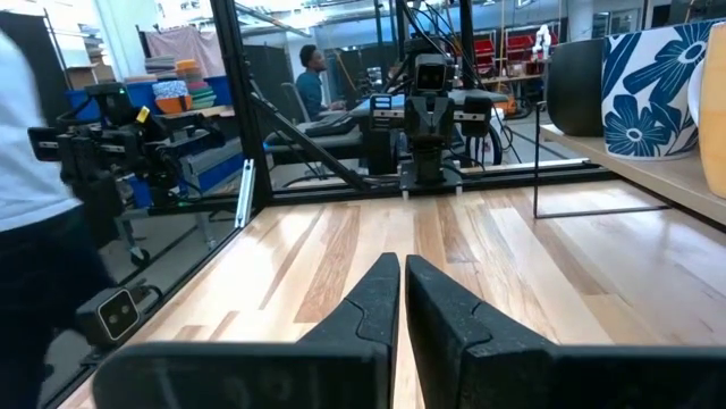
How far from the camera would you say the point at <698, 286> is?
approx. 15.2 in

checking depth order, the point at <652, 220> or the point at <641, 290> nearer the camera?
the point at <641, 290>

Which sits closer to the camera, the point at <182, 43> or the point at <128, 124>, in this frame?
the point at <128, 124>

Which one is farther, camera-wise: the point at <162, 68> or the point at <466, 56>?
the point at <162, 68>

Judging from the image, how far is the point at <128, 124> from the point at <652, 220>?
approx. 36.4 in

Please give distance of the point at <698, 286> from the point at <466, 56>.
approx. 47.4 in

